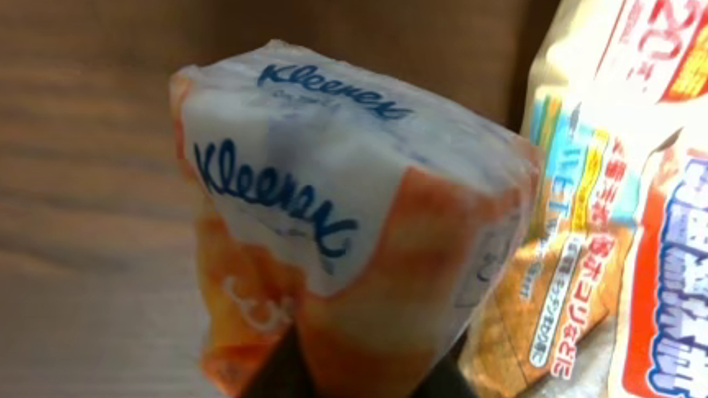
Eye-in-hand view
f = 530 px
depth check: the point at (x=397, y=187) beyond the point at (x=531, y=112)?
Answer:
No.
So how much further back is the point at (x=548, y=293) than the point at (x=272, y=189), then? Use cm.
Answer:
8.5
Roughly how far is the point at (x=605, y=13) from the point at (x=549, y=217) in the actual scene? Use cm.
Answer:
6.4
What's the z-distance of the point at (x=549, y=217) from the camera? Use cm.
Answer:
16.6
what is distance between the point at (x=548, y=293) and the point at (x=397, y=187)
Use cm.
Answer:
11.3
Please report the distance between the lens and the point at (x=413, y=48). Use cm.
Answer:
18.9
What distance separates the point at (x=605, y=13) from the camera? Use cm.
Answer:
15.7
